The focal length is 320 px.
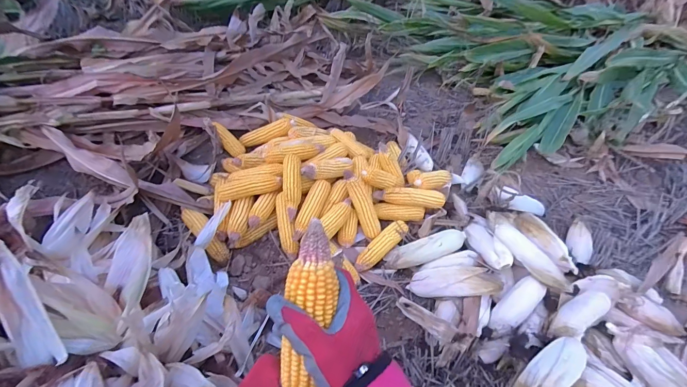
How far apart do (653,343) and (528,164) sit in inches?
31.02

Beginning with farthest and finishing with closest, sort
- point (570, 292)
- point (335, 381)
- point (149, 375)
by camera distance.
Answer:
point (570, 292), point (149, 375), point (335, 381)

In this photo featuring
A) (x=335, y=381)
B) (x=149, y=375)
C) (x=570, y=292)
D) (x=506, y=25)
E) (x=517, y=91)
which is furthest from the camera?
(x=506, y=25)

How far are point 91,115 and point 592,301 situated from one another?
161.9cm

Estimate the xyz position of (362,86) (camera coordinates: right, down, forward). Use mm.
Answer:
(72, -411, 1235)

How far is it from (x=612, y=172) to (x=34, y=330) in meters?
1.89

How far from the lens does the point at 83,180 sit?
1045 millimetres

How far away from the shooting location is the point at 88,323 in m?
0.62

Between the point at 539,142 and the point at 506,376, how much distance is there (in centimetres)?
104.1

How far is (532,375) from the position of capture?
63.8 centimetres

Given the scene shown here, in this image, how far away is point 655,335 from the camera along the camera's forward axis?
0.76m

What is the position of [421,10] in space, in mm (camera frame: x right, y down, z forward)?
(480, -1124, 1978)

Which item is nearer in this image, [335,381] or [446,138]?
[335,381]

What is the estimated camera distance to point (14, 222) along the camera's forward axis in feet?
2.08

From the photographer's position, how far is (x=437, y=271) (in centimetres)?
84.7

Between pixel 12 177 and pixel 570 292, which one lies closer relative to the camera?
pixel 570 292

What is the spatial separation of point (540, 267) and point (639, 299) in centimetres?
27.7

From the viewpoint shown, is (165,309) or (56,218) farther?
(56,218)

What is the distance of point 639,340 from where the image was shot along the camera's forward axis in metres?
0.73

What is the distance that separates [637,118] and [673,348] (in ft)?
3.32

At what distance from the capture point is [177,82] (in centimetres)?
113.3

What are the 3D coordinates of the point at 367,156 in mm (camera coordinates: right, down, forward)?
(85, -132, 1140)

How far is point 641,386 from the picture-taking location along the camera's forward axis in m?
0.72
